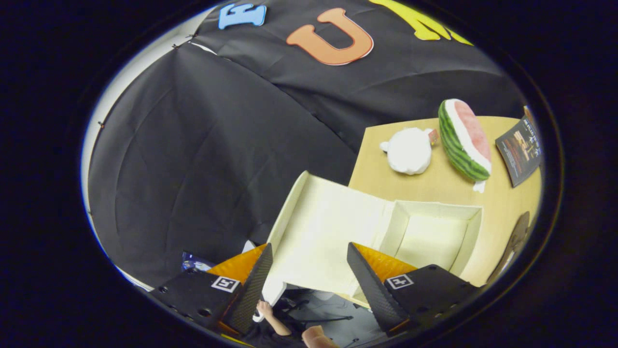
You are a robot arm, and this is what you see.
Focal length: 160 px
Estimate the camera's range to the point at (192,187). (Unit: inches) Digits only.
24.8
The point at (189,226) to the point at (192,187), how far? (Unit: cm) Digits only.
27.4
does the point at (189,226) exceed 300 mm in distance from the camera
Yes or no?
Yes.
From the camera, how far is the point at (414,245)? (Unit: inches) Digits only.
12.1
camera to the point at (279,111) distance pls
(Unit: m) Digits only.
0.758
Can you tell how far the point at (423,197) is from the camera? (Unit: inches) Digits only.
15.2
